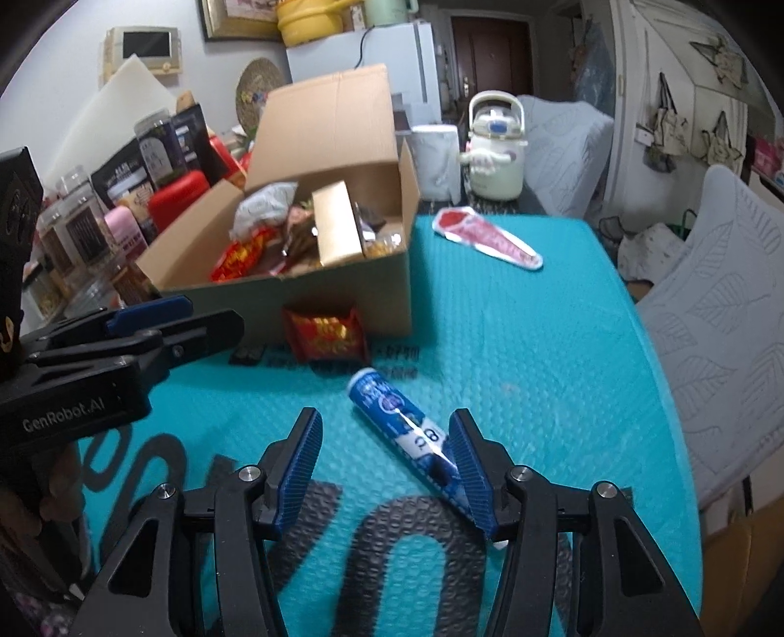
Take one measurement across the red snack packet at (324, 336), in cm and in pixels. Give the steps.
Physical span: about 3.6 cm
Endpoints: (324, 315), (325, 361)
Apparent span = sqrt((325 - 324)^2 + (361 - 315)^2) = 46 px
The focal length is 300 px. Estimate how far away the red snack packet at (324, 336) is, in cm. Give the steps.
Distance from the camera = focal length * physical span / apparent span = 300 * 3.6 / 46 = 23.5 cm
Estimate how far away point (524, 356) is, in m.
0.228
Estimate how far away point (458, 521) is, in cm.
15.3
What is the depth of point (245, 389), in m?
0.240
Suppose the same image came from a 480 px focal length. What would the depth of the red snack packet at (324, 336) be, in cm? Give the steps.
Distance from the camera = focal length * physical span / apparent span = 480 * 3.6 / 46 = 37.6 cm
